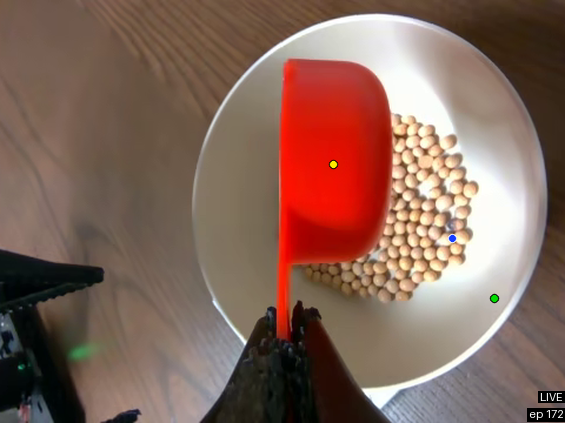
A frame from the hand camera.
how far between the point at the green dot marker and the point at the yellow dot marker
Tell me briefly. Somewhere around 10cm.
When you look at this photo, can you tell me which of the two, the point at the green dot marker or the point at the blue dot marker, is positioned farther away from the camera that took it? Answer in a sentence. The farther one is the point at the blue dot marker.
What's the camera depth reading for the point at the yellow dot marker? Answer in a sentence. Its depth is about 9cm.
